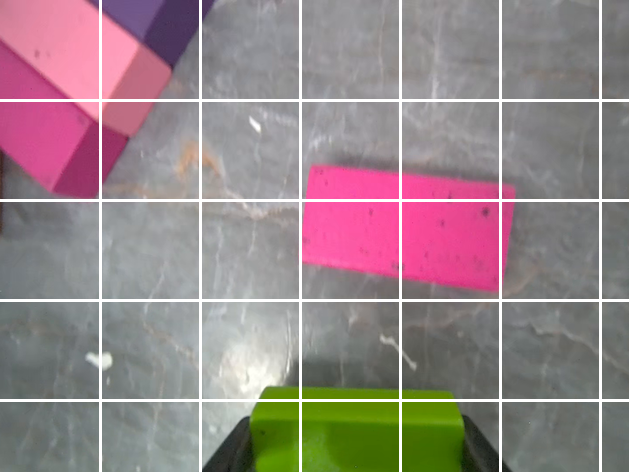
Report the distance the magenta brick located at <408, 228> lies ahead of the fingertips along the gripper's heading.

20 millimeters

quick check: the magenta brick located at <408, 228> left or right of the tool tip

right

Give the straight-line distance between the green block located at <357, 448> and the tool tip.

12 millimeters

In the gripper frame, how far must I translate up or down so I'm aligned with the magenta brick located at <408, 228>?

up: 57 millimeters

